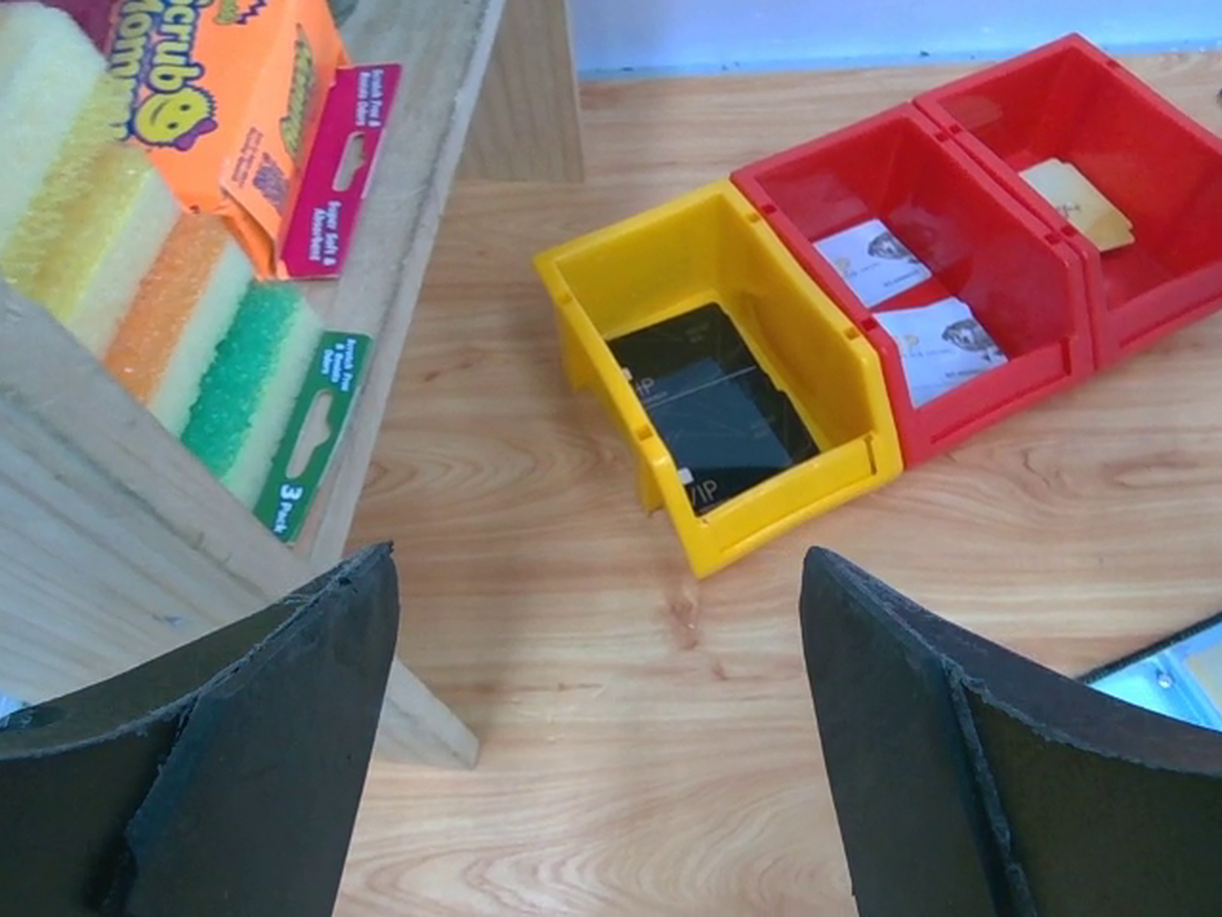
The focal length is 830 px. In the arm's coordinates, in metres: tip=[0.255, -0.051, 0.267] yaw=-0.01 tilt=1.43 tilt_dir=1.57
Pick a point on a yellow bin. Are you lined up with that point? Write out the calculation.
Yellow bin: pixel (688, 256)
Spot straight below the gripper: (647, 797)
Error right in the image ≈ 0.030 m
Error up in the image ≈ 0.279 m
Image right, in the arm's axes = (cos(yaw), sin(yaw)) = (cos(-0.01), sin(-0.01)) = (1.000, -0.010)
Image up, in the arm's axes = (-sin(yaw), cos(yaw)) = (0.010, 1.000)
Move = error right × image right + error up × image up = 0.030 × (1.000, -0.010) + 0.279 × (0.010, 1.000) = (0.033, 0.279) m
Target = tip + move = (0.255, -0.051) + (0.033, 0.279) = (0.288, 0.228) m
Length of the move = √(0.033² + 0.279²) = 0.281 m
Lined up (within 0.02 m)? 0.281 ≥ 0.02, so no
